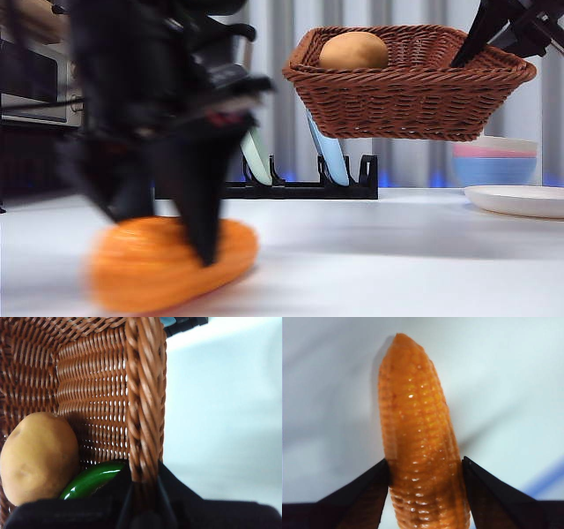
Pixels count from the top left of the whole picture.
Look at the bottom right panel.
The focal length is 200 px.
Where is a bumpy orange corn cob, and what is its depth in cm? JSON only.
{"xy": [416, 436], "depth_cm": 10.7}
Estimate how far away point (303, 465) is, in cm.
14.8
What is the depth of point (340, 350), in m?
0.137
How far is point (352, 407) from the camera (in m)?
0.145
